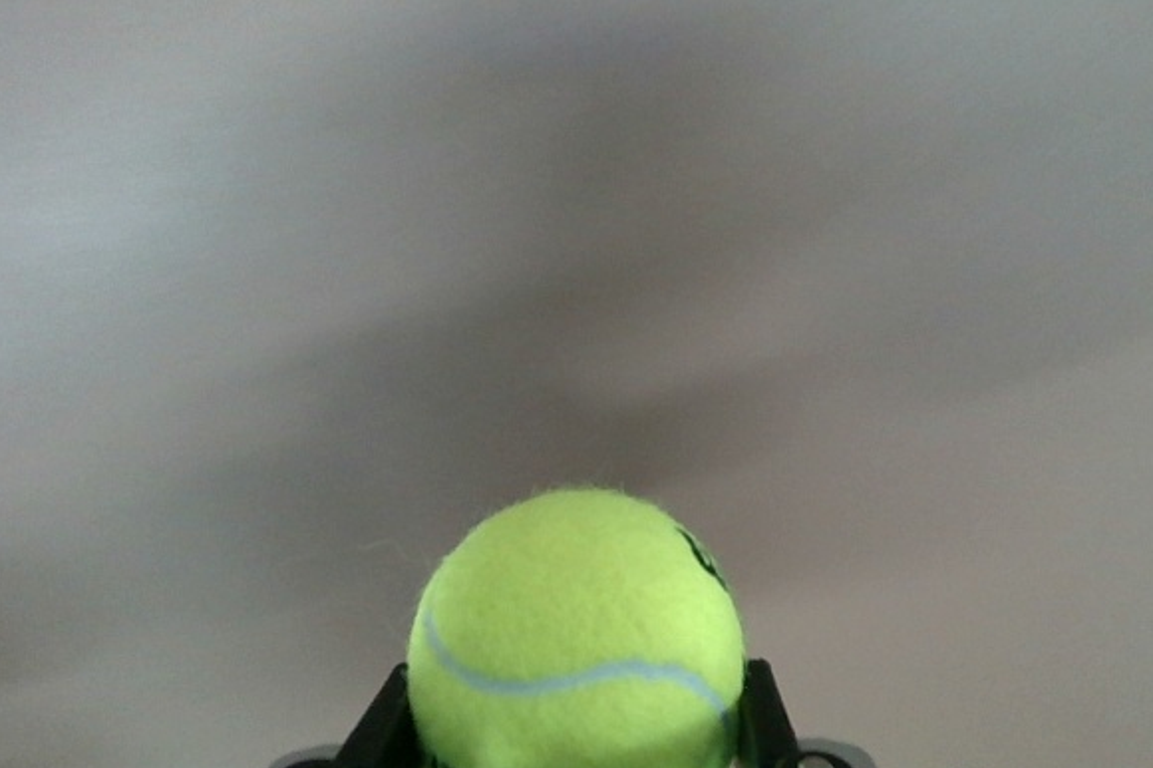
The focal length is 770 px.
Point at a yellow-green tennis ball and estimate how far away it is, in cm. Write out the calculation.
Position in the image: (577, 647)
Endpoints: (421, 740), (739, 624)
Size in the image = √((739 - 421)² + (740 - 624)²) = 338 px
Actual size ≈ 5.8 cm
Distance from the camera = focal length × actual size / size in the image = 770 × 5.8 / 338 = 13.2 cm
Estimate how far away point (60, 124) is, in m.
0.230
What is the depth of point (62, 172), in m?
0.237
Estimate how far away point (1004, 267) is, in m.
0.230
